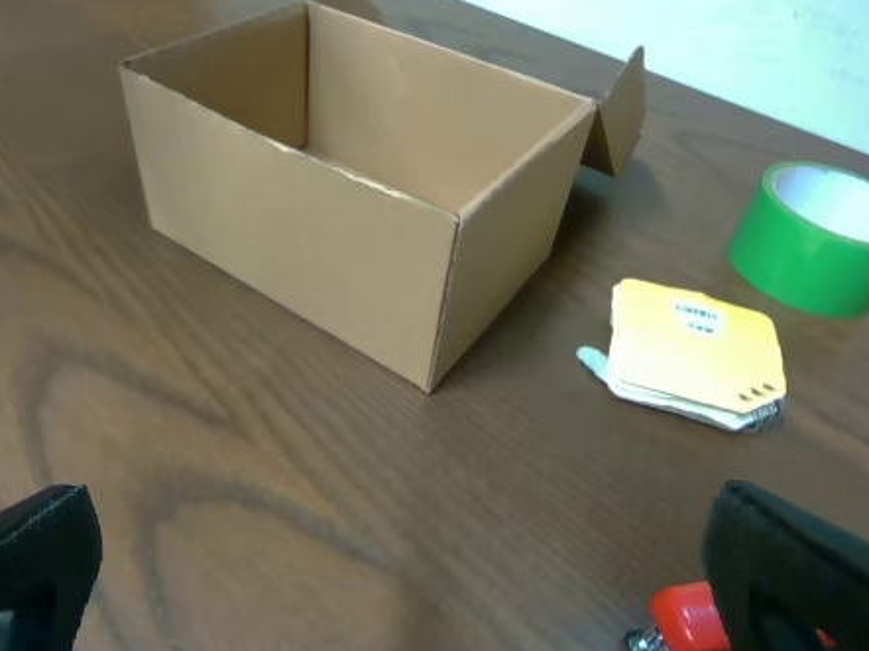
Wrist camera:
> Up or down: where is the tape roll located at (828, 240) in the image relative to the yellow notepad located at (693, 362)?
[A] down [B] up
B
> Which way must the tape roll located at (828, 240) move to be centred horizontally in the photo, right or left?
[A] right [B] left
B
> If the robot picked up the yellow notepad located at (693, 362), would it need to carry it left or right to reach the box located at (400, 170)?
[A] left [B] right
A
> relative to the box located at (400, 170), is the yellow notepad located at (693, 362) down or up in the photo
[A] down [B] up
A
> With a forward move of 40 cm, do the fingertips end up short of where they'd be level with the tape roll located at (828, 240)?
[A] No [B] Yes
A
